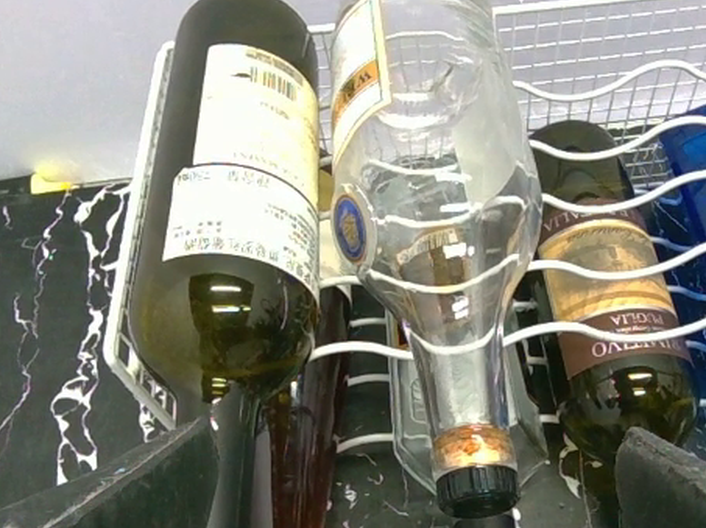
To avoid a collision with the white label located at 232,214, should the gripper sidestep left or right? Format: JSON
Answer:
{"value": "right"}
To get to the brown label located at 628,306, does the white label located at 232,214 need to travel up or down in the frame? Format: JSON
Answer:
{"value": "down"}
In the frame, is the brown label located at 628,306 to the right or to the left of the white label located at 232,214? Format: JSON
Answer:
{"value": "right"}
